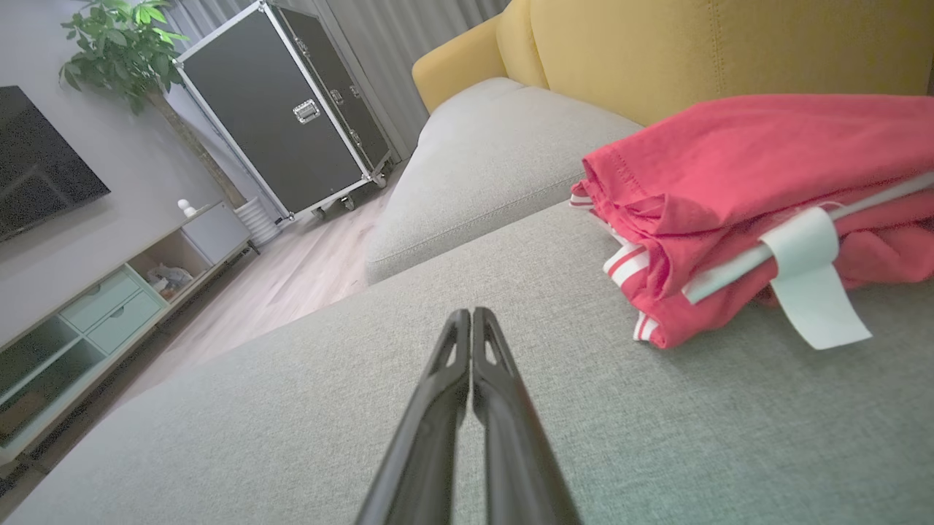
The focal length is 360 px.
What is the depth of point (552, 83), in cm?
129.9
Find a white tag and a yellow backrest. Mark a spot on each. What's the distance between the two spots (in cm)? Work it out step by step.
White tag: at (803, 243), depth ~ 13.9 cm
Yellow backrest: at (643, 57), depth ~ 55.6 cm
Offset across the image ~ 38.0 cm
Depth offset = 55.6 - 13.9 = 41.7 cm
Distance = sqrt(offset across the image**2 + depth offset**2) = sqrt(38.0**2 + 41.7**2) = 56.4 cm
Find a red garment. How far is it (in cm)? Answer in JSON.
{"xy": [754, 157], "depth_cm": 17.0}
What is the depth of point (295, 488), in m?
0.21
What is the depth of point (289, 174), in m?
2.52
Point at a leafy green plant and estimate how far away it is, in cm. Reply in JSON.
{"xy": [121, 63], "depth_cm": 233.3}
